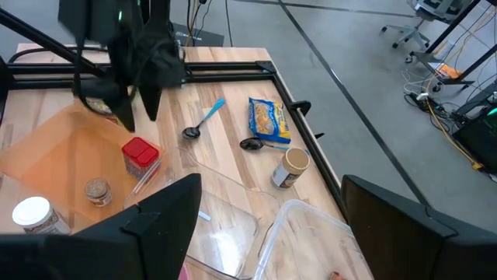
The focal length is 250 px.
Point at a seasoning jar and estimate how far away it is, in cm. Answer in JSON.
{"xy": [97, 189], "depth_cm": 47.7}
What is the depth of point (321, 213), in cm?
62.5
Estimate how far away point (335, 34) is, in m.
3.23
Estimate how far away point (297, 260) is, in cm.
54.5
